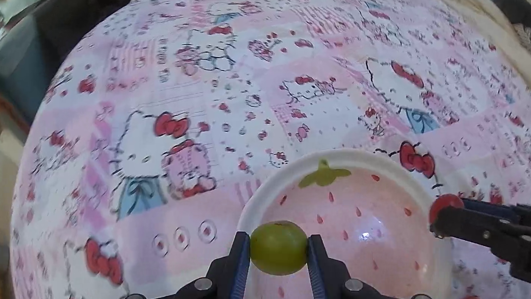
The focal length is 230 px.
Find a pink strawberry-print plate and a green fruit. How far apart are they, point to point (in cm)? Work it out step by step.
Pink strawberry-print plate: pixel (367, 207), depth ≈ 21.2 cm
Green fruit: pixel (278, 245), depth ≈ 11.0 cm
Offset in the image plane ≈ 8.6 cm
Depth offset = 21.2 − 11.0 = 10.2 cm
Distance = √(offset in the image plane² + depth offset²) = √(8.6² + 10.2²) = 13.3 cm
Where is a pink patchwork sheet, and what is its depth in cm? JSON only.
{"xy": [182, 102], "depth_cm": 24.2}
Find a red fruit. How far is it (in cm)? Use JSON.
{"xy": [446, 200], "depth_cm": 13.2}
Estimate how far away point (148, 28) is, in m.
0.320
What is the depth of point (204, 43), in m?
0.299
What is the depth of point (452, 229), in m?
0.113
